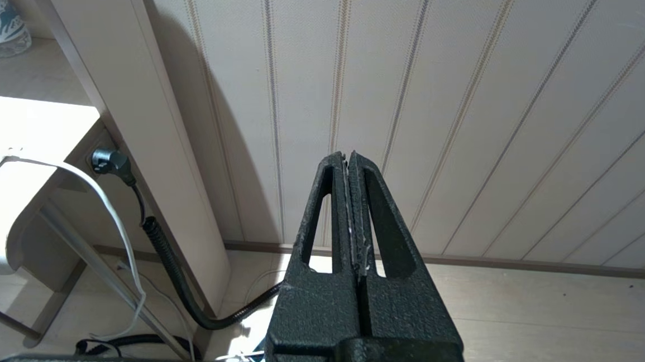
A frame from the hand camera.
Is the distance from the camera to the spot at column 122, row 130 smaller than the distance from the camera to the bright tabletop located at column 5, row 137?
no
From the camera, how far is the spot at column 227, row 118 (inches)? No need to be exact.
From the viewpoint of this photo, the spot at column 227, row 118 is 29 inches away.
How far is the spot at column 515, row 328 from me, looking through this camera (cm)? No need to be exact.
The depth of the spot at column 515, row 328 is 100 centimeters.
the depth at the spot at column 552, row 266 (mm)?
The spot at column 552, row 266 sits 1079 millimeters from the camera.
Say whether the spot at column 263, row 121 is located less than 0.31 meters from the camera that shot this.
no
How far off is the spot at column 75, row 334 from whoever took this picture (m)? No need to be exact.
Looking through the camera, the spot at column 75, row 334 is about 0.98 meters away.
